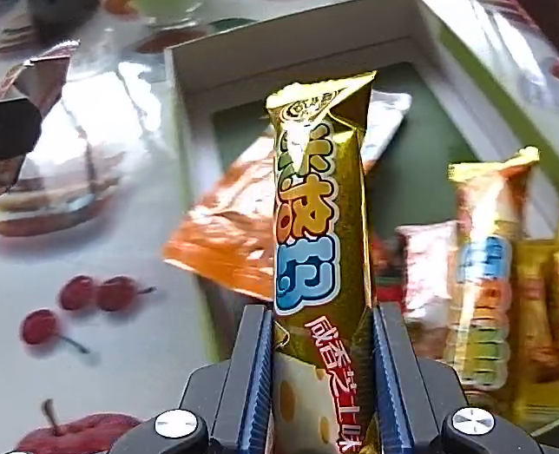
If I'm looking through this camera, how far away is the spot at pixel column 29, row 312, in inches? roughly 9.3 in
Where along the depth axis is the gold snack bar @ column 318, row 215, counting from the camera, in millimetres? roughly 128 mm
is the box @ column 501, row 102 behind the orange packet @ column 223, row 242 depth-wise yes
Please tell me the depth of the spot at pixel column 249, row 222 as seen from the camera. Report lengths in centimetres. roughly 19.9 cm
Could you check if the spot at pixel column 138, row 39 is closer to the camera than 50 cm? yes
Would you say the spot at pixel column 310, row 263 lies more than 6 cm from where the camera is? yes
